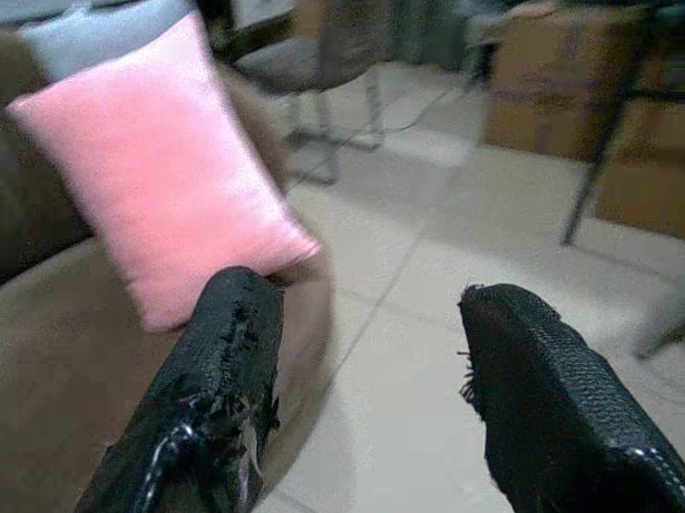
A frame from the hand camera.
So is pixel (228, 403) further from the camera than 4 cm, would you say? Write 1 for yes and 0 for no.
1

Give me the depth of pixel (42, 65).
roughly 72.2 cm

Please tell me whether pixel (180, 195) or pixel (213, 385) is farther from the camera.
pixel (180, 195)

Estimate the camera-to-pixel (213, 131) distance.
roughly 64.7 cm

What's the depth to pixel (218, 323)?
roughly 7.1 cm

